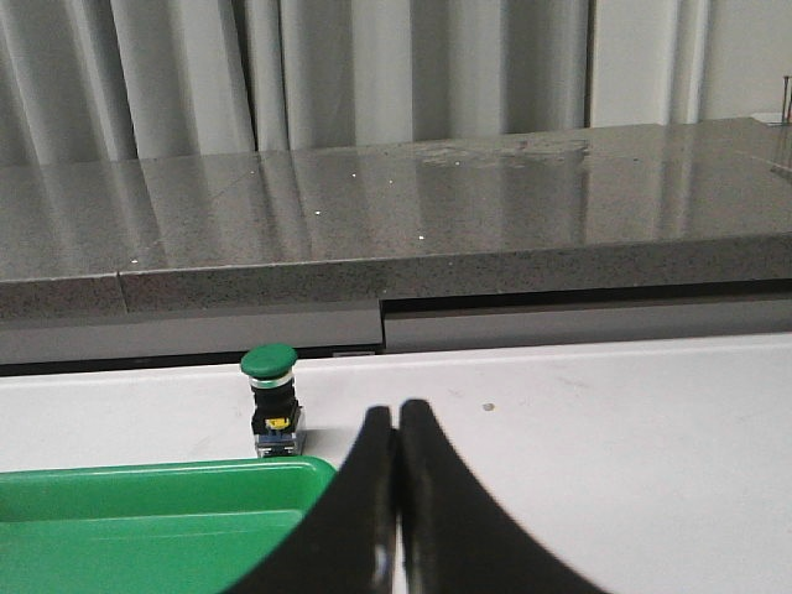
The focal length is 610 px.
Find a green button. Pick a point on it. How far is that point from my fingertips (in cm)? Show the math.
Where the fingertips would meet: at (407, 449), depth: about 11.7 cm
Green button: at (267, 361), depth: about 41.2 cm
Ahead = object depth - fingertip depth = 41.2 - 11.7 = 29.5 cm
Right of the fingertips: about -8.7 cm
Down from the fingertips: about 2.2 cm
Total distance = sqrt(ahead^2 + right^2 + down^2) = sqrt(29.5^2 + (-8.7)^2 + 2.2^2) = 30.8 cm
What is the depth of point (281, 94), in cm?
108.7
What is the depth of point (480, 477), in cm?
40.4
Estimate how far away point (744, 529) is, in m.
0.348
